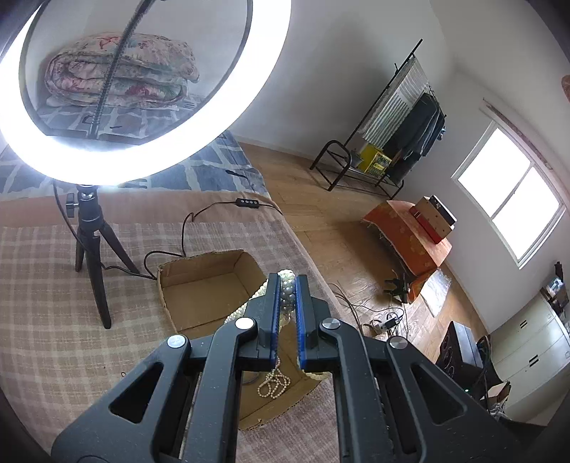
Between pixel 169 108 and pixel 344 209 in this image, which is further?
pixel 344 209

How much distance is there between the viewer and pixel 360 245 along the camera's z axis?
148.4cm

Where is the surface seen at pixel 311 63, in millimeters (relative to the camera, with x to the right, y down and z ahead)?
(202, -1271, 1384)

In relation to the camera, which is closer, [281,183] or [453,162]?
[281,183]

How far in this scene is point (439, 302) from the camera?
5.020 ft

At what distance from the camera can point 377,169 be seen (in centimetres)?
213.5

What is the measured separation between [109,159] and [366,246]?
1575mm

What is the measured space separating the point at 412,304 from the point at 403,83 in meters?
1.78

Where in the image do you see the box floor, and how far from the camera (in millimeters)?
[210,289], 355 millimeters

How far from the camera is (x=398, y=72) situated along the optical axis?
1336 millimetres

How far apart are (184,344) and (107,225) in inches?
8.92

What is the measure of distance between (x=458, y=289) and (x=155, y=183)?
10.569 ft

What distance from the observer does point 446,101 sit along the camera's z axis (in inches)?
84.76

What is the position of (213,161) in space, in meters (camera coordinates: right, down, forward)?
(-0.248, -0.218, 0.700)

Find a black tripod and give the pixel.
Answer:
[91, 256]

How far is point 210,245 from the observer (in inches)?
16.97

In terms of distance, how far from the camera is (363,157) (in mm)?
2029

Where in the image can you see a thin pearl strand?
(272, 386)

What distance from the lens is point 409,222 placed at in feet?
4.97

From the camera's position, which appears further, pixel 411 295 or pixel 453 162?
pixel 453 162
